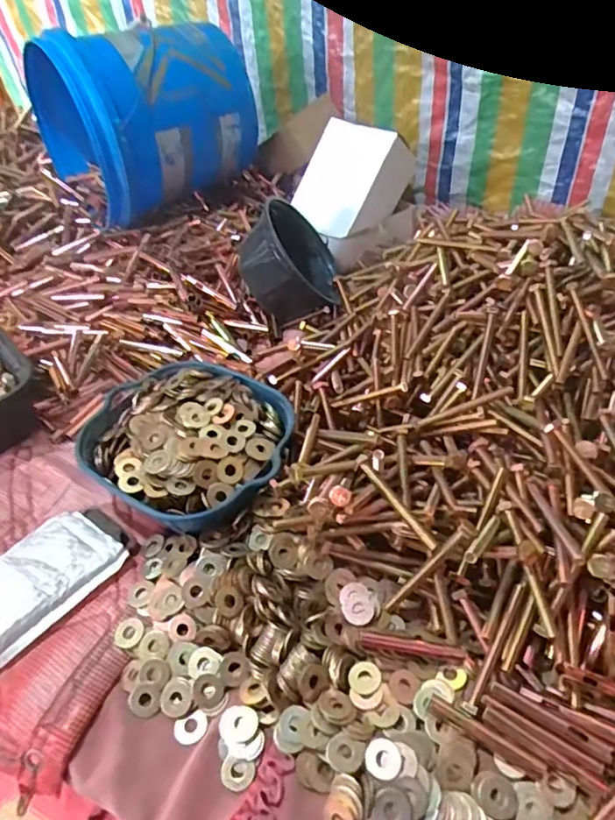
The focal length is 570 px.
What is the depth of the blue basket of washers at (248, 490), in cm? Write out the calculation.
Endpoints: (113, 388), (256, 494)
Actual span: about 18.1 cm
Span in the image = sqrt((256 - 113)^2 + (494 - 388)^2) = 178 px
Distance from the camera = focal length * actual span / span in the image = 570 * 18.1 / 178 = 58.0 cm
